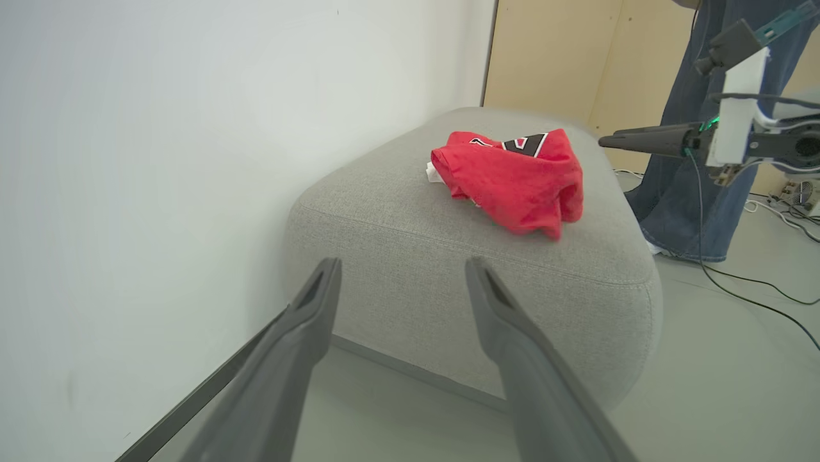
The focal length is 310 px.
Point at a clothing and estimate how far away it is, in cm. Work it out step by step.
Pixel: (516, 175)
Edge pixels: (448, 187), (581, 183)
Apparent size = sqrt((581 - 448)**2 + (187 - 183)**2) = 133 px
True size ~ 15.5 cm
Distance from the camera = focal length * true size / apparent size = 310 * 15.5 / 133 = 36.1 cm
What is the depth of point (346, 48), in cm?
58.5
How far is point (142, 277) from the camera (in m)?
0.37
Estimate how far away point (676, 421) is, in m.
0.50
